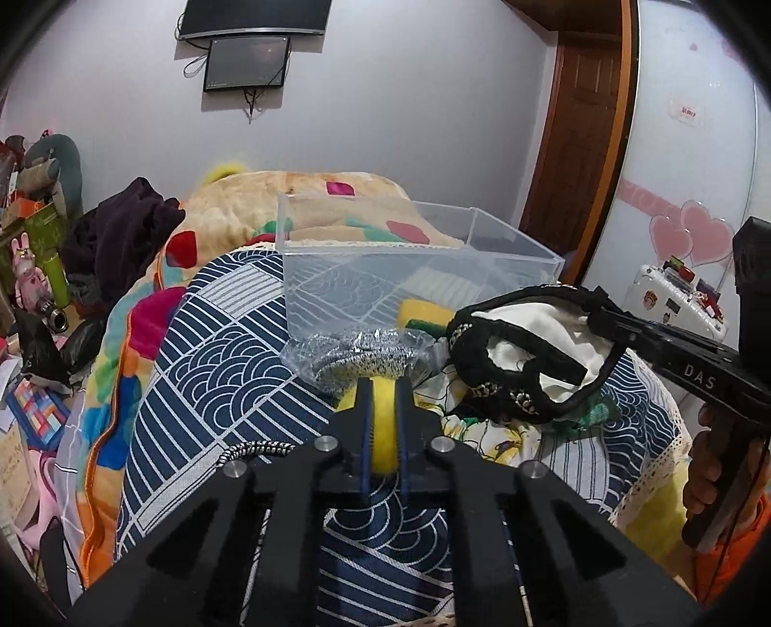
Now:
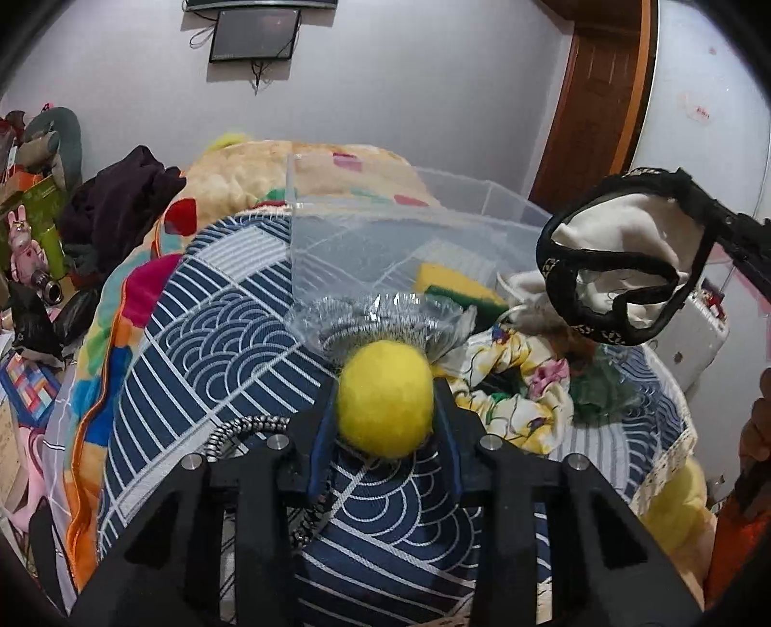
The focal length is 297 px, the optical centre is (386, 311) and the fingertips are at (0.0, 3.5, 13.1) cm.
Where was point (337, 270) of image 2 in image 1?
[328, 305]
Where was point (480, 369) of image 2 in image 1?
[454, 396]
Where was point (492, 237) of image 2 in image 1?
[479, 262]
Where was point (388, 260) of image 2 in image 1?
[377, 293]
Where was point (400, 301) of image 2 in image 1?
[380, 335]
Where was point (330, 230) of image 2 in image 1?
[323, 265]
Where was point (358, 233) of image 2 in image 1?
[349, 267]
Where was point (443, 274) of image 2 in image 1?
[424, 307]
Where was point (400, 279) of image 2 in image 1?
[387, 311]
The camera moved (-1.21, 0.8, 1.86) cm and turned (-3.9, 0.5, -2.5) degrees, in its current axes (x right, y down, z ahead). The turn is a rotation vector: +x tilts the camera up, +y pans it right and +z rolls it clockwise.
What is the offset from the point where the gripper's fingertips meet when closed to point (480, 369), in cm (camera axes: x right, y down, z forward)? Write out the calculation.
In image 1: (454, 396)
Lens distortion: small
With the camera's turn undone = (454, 396) rotated by (3.9, -0.5, 2.5) degrees = (447, 377)
Shift in x = 447 − 480 = -33 px
Pixels from centre = 447 − 386 = 61 px
Depth = (focal length × move right − pixels from centre × move ahead) / shift = (297 × (-1.21) − 61 × 1.86) / (-33) = (-359.37 − 113.46) / (-33) = -472.83 / (-33) = 14.3 cm
Right of the camera ≈ 4.8 cm
Down from the camera ≈ 2.9 cm
Offset = (right, down, depth) − fingertips = (4.8, 2.9, 14.3) − (0.0, 3.5, 13.1) = (4.8, -0.6, 1.2) cm
Between the fingers? maybe
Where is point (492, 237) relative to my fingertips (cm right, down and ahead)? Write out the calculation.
In image 1: (479, 262)
Lens distortion: too large to triangulate
Estimated depth ≈ 19.9 cm
Right of the camera ≈ 7.7 cm
Down from the camera ≈ -5.4 cm
Offset = (right, down, depth) − fingertips = (7.7, -5.4, 19.9) − (0.0, 3.5, 13.1) = (7.7, -8.9, 6.8) cm
Between the fingers? no
